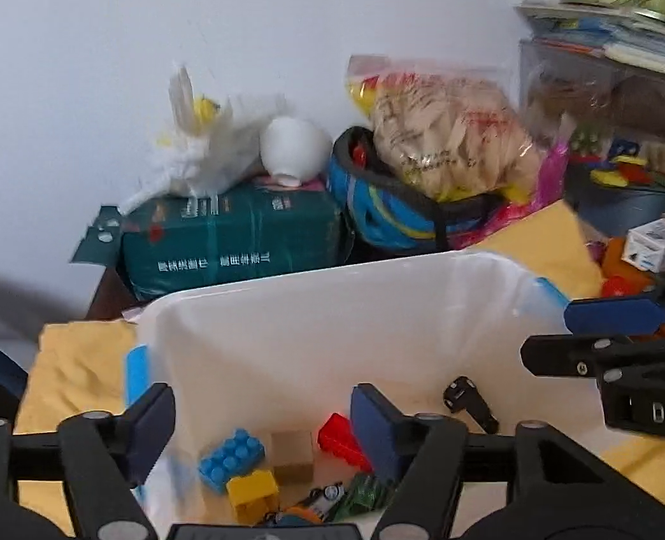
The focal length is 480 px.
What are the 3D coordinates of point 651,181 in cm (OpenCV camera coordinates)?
(41.8, -11.6, 50.8)

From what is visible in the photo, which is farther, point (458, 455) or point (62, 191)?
point (62, 191)

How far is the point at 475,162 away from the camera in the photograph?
1.771ft

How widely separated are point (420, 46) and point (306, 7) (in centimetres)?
17.2

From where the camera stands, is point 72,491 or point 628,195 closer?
point 72,491

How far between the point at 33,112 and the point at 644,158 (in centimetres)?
83.7

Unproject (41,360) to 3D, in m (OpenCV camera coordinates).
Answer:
(-0.263, 0.082, 0.370)

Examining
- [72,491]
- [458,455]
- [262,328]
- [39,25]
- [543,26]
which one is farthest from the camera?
[543,26]

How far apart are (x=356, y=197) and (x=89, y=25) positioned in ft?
1.38

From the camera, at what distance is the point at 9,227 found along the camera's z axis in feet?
2.04

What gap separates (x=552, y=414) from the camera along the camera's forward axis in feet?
0.93

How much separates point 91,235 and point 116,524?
1.822 feet

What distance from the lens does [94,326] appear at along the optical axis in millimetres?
409

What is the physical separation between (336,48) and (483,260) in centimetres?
41.5

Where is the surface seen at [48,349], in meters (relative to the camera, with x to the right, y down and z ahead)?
(-0.260, 0.074, 0.381)

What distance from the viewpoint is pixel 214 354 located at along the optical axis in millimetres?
294

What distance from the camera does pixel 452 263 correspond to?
1.077 ft

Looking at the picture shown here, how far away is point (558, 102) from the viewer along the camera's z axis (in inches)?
22.55

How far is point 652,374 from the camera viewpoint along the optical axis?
12.1cm

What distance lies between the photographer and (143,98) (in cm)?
58.2

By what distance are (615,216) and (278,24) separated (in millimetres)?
509

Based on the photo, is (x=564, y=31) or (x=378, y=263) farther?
(x=564, y=31)

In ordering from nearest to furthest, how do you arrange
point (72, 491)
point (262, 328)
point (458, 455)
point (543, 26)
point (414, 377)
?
point (72, 491) → point (458, 455) → point (262, 328) → point (414, 377) → point (543, 26)
